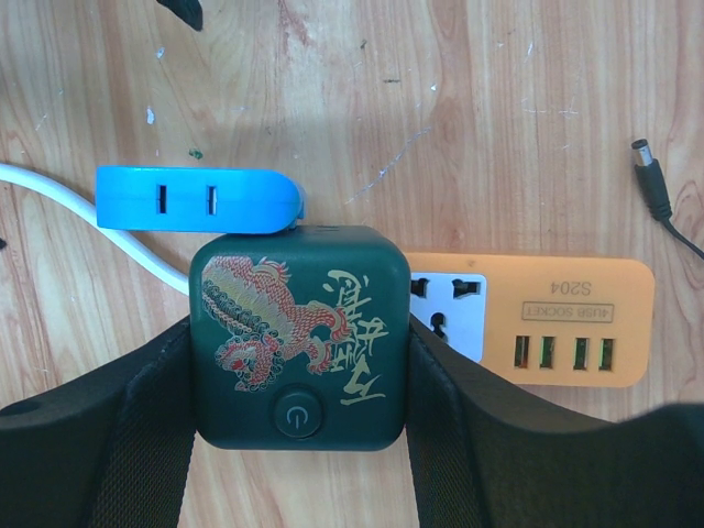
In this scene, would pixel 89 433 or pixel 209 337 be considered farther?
pixel 209 337

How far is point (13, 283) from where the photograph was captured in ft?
0.685

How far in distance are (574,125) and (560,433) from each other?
0.181 m

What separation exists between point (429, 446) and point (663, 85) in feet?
0.591

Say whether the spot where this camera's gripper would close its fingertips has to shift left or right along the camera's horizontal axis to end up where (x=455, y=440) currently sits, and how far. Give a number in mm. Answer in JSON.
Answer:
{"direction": "right", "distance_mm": 34}

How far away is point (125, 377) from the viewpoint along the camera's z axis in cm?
8.9

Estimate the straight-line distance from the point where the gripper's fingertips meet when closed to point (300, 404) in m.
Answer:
0.034

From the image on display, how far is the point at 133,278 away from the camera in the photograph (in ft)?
0.685

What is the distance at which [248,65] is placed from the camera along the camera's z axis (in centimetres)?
19.3

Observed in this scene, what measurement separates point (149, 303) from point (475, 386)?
0.551ft

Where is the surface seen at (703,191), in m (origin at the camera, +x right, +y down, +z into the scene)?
(0.145, -0.030, 0.204)

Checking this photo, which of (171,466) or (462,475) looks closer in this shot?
(462,475)

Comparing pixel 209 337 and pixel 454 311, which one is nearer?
pixel 209 337

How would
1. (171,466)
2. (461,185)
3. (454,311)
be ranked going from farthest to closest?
1. (461,185)
2. (454,311)
3. (171,466)

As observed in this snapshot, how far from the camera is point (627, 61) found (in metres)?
0.195

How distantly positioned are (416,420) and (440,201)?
0.360ft

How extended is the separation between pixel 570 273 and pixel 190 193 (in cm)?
13.8

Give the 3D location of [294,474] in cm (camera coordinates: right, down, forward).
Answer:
(-2.8, 10.1, 22.6)

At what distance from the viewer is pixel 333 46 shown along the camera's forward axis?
7.57 inches

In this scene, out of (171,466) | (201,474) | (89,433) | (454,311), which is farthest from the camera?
(201,474)

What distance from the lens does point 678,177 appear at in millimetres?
203

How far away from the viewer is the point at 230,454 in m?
0.224

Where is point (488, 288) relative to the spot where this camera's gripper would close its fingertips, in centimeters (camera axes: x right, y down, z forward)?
(6.6, -1.0, 3.1)

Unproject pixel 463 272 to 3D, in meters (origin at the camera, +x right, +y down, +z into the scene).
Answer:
(0.041, 0.003, 0.177)

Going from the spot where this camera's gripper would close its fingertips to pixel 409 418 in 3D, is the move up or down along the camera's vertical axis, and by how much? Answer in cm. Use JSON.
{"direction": "down", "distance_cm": 2.2}

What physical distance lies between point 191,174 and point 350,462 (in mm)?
164

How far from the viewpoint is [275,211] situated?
0.123 m
